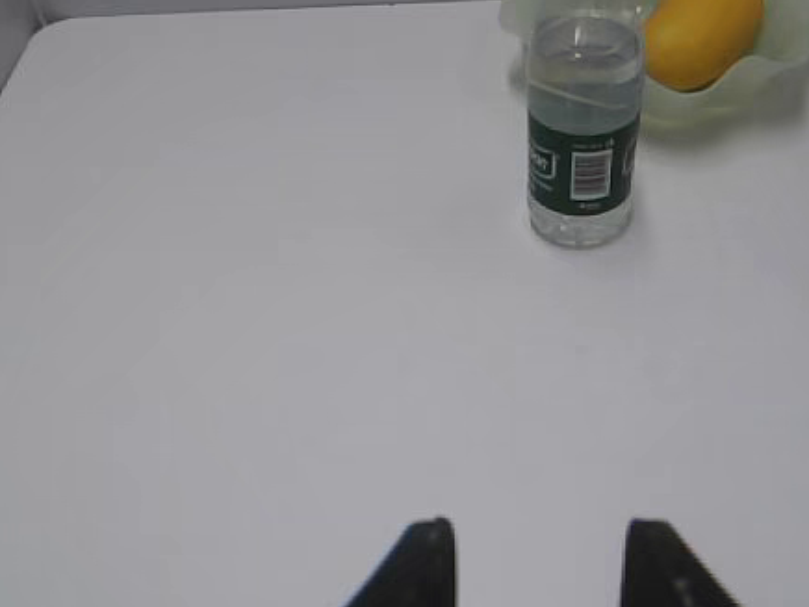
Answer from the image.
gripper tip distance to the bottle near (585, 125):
345 millimeters
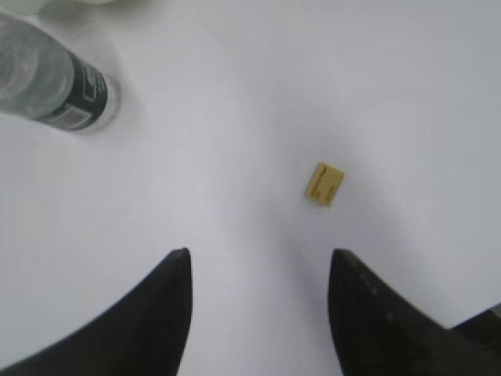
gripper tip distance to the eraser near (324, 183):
199 millimeters
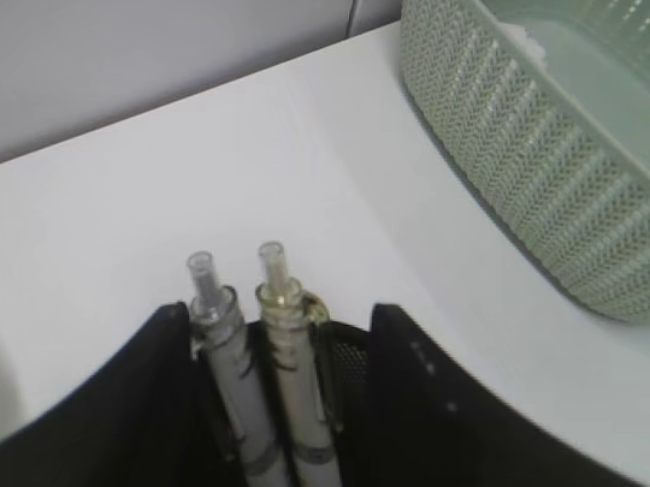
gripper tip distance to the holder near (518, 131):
155 millimeters
